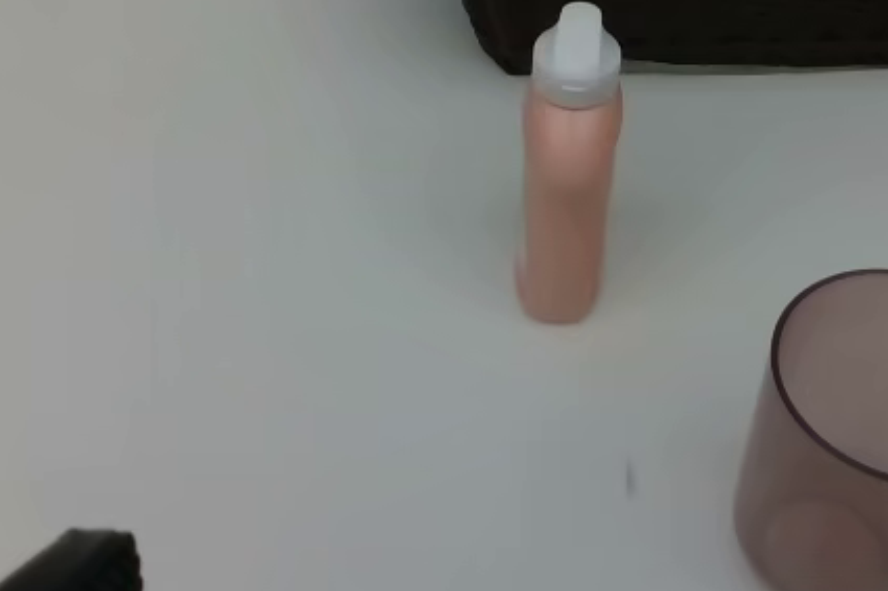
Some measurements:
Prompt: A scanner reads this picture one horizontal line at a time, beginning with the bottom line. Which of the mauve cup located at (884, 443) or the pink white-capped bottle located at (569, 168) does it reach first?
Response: The mauve cup

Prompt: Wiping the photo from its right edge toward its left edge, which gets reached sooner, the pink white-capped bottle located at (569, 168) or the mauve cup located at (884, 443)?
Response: The mauve cup

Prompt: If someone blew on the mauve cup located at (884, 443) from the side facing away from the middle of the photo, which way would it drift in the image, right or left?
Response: Left

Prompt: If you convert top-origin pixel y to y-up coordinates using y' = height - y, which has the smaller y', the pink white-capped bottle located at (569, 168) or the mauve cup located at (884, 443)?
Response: The mauve cup

